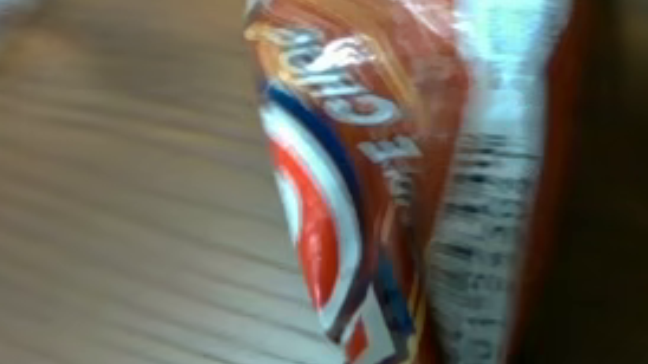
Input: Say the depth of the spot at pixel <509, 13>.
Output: Around 0.076 meters.
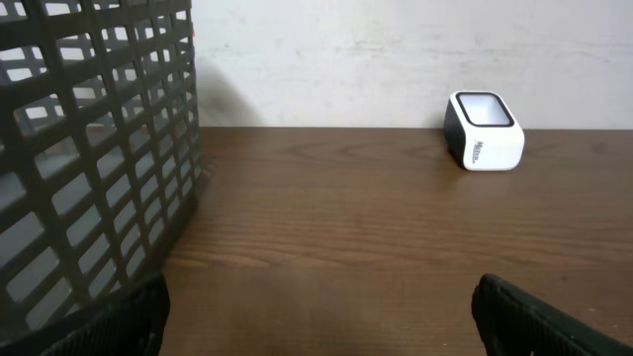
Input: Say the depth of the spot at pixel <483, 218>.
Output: Around 0.391 meters.
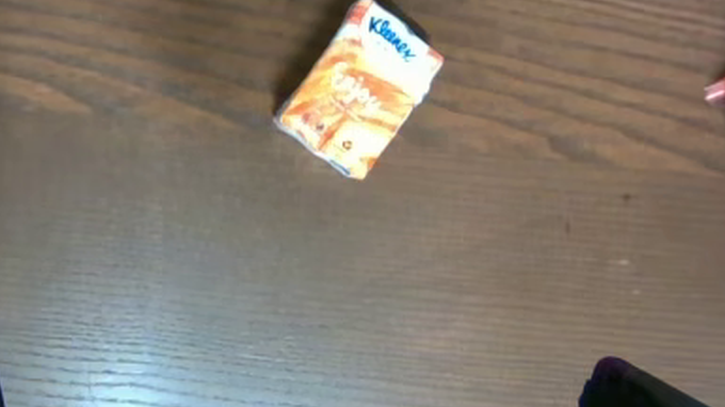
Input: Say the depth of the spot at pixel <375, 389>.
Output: Around 0.327 meters.
